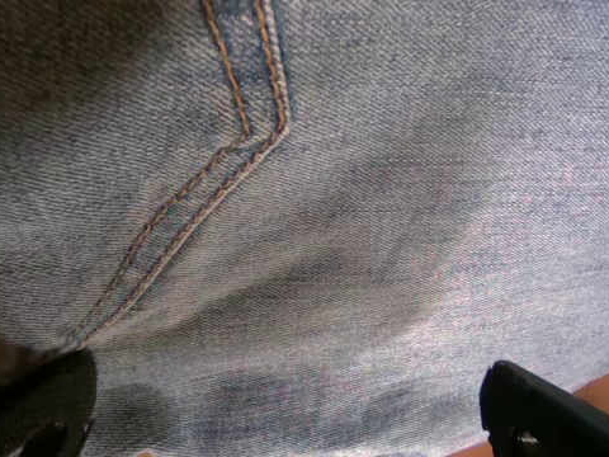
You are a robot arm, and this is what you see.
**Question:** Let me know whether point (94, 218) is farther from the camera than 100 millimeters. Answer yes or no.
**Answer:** no

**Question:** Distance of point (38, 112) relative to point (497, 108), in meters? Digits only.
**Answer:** 0.089

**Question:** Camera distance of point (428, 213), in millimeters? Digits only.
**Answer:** 103

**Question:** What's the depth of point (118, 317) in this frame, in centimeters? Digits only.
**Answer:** 8.9

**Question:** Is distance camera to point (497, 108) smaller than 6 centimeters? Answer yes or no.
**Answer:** no

